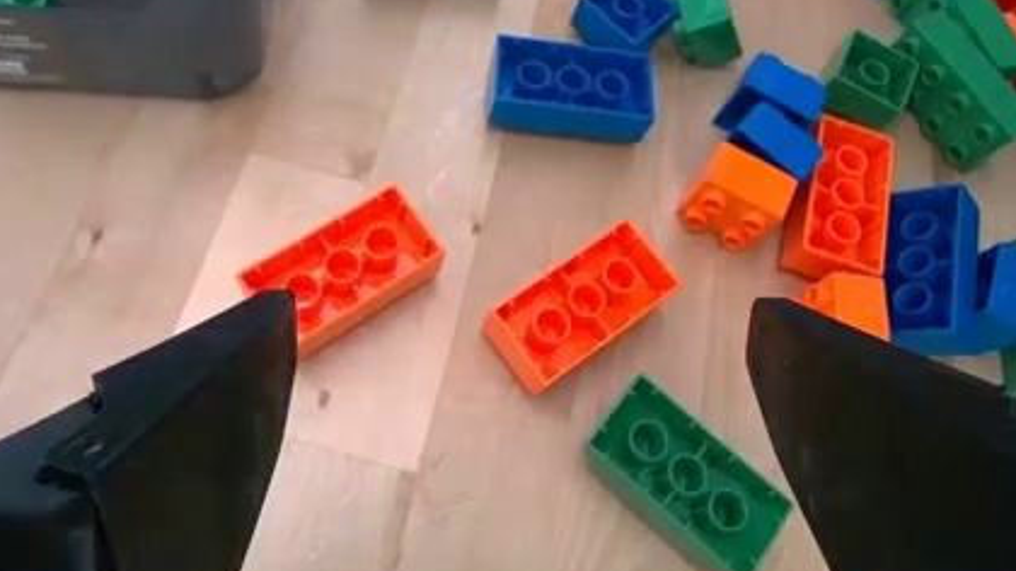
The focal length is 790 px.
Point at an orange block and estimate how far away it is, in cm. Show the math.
Pixel: (342, 264)
Endpoints: (318, 229), (371, 316)
Apparent span = √((371 - 318)² + (316 - 229)²) = 102 px
True span ≈ 3.6 cm
Depth = focal length × true span / apparent span = 790 × 3.6 / 102 = 27.9 cm
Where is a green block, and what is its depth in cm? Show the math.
Pixel: (690, 475)
Endpoints: (608, 415), (765, 552)
Apparent span = √((765 - 608)² + (552 - 415)²) = 208 px
True span ≈ 6.5 cm
Depth = focal length × true span / apparent span = 790 × 6.5 / 208 = 24.7 cm
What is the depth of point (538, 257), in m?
0.304
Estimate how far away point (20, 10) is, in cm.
25.4
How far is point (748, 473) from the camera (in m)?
0.257
